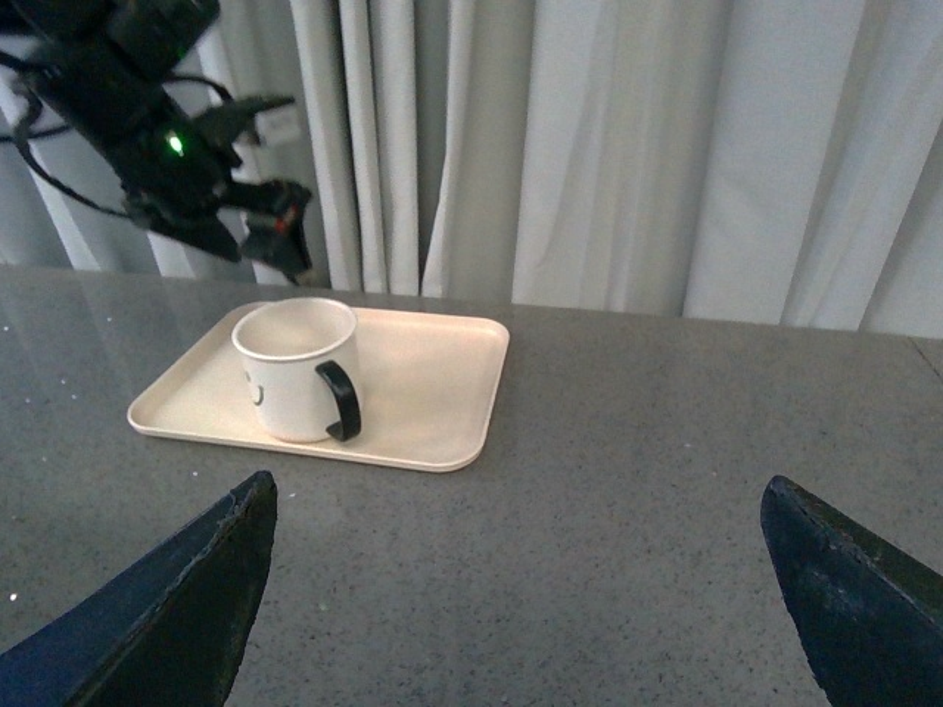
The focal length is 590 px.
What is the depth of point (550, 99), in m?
0.531
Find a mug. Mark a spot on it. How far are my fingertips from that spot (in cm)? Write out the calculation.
Where the fingertips would meet: pixel (518, 492), depth ≈ 10.0 cm
Mug: pixel (292, 408), depth ≈ 45.0 cm
Ahead = object depth − fingertip depth = 45.0 − 10.0 = 35.0 cm
Right of the fingertips ≈ -14.6 cm
Down from the fingertips ≈ 1.5 cm
Distance = √(ahead² + right² + down²) = √(35.0² + (-14.6)² + 1.5²) = 38.0 cm
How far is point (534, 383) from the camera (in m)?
0.550
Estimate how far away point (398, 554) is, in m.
0.383
